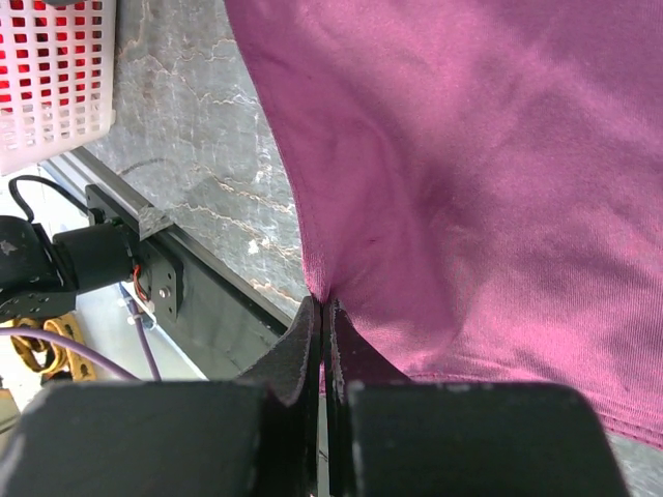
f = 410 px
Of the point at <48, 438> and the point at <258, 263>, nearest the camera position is the point at <48, 438>.
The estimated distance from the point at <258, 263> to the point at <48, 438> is 257 mm.
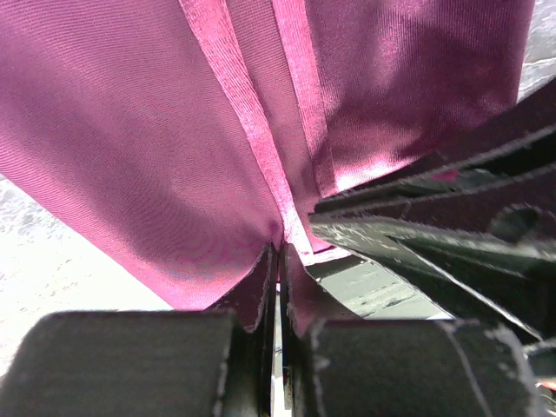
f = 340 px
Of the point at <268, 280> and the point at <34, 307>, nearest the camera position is the point at <268, 280>.
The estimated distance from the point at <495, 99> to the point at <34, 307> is 205 mm.
